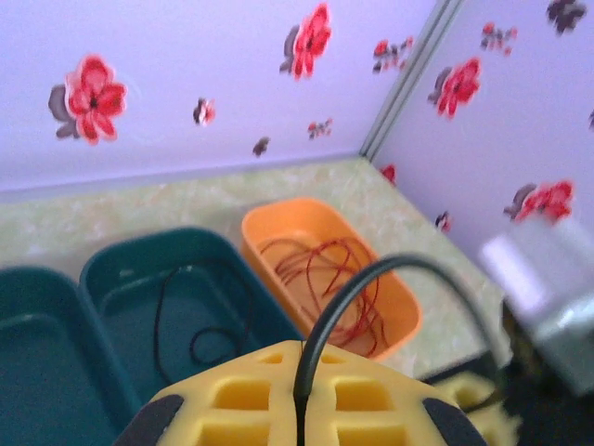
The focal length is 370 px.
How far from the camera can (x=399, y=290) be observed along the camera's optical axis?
18.95 inches

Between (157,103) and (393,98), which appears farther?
(393,98)

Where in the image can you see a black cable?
[371, 273]

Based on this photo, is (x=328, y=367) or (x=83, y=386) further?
(x=83, y=386)

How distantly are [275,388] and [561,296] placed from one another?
8.4cm

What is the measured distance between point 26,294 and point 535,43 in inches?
31.11

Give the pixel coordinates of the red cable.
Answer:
(325, 273)

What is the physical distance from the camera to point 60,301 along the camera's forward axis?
344mm

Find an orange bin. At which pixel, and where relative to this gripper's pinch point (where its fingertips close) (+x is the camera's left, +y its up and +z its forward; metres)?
(289, 218), offset (0.013, 0.035, 0.447)

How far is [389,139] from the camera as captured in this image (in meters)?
0.853

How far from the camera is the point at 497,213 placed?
0.700 metres

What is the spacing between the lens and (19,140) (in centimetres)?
44.0

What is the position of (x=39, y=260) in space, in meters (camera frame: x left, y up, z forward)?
(0.289, -0.042, 0.404)

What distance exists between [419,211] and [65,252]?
62.6 centimetres

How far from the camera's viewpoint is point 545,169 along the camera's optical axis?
62.5cm

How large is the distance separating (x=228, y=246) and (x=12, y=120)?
0.293 meters

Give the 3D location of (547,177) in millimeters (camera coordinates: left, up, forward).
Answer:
(-433, 79, 626)

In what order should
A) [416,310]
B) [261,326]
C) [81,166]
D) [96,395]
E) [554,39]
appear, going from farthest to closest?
1. [554,39]
2. [81,166]
3. [416,310]
4. [261,326]
5. [96,395]

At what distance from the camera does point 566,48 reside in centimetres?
57.2

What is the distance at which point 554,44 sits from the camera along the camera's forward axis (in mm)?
583
